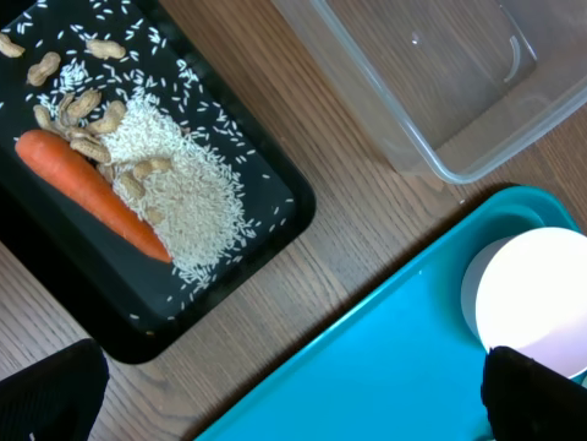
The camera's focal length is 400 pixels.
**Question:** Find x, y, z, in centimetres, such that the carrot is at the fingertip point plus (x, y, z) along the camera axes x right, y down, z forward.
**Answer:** (-17.0, -7.6, 18.4)

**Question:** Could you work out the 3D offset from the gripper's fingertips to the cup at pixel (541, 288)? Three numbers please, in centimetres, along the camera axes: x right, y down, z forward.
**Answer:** (20.7, 2.3, 23.7)

